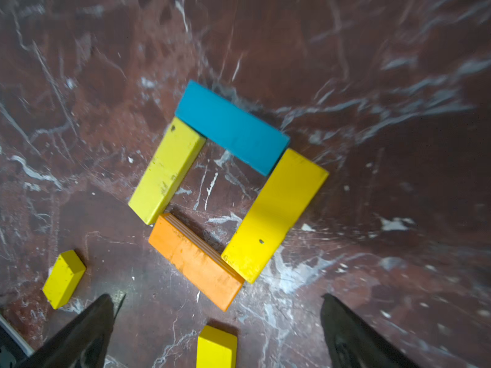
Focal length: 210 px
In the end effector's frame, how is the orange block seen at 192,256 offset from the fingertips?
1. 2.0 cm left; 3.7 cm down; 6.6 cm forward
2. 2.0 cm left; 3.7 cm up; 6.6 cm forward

1

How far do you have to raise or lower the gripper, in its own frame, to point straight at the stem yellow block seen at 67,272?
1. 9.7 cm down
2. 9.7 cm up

1

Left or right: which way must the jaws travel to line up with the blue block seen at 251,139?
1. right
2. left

1

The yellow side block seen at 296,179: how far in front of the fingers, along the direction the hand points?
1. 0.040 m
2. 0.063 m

2

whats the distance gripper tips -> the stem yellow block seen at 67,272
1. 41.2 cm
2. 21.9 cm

2

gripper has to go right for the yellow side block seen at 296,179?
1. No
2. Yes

2

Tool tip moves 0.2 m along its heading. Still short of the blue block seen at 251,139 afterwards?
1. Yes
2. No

2

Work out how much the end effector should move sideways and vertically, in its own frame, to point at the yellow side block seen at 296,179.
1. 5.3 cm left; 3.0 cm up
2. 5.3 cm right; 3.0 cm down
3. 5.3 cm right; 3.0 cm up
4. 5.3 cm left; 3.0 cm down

3

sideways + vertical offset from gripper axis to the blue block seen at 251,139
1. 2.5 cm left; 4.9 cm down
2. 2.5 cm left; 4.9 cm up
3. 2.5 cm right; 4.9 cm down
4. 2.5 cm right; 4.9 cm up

4

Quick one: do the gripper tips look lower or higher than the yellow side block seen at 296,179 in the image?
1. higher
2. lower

2

